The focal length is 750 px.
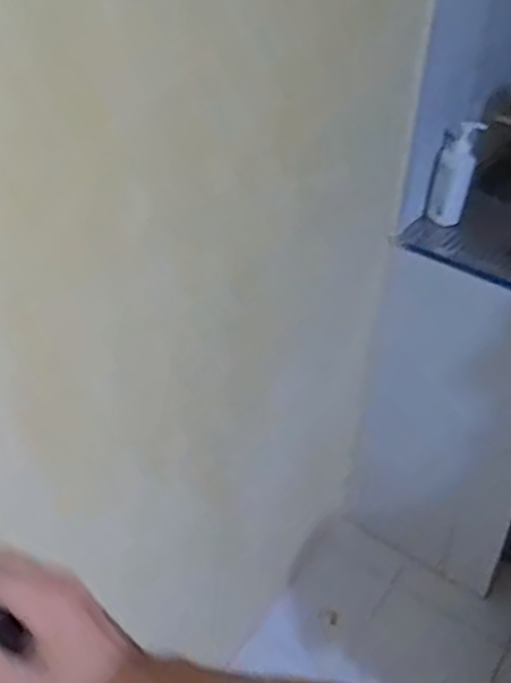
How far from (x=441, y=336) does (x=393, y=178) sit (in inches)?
12.95

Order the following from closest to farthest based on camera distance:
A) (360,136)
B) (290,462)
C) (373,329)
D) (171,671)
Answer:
(171,671)
(360,136)
(373,329)
(290,462)

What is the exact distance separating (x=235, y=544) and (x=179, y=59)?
3.425 ft

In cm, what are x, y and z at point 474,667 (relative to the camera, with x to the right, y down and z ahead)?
(50.0, 73.7, 171.6)

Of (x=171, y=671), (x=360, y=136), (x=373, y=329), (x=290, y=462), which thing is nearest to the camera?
(x=171, y=671)

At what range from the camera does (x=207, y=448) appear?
1676mm

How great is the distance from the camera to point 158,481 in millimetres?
1660

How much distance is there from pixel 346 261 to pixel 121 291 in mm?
471

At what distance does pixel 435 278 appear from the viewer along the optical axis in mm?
1408

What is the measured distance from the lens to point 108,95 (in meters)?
1.369

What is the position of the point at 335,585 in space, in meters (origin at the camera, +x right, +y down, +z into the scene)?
(0.189, 0.558, 1.749)

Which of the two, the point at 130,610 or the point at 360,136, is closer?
the point at 360,136

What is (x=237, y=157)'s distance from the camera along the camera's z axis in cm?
143.0

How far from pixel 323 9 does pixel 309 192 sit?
0.336 metres

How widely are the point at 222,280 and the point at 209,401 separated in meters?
0.269

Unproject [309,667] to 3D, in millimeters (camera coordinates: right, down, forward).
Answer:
(126, 726, 1722)

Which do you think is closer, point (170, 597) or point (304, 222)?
point (304, 222)

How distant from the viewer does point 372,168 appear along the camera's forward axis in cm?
139.6

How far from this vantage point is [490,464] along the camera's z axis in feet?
5.233

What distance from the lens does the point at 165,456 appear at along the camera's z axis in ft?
5.473

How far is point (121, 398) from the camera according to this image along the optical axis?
1622 mm

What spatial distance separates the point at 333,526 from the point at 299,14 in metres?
1.110

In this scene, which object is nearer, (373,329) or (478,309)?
(478,309)
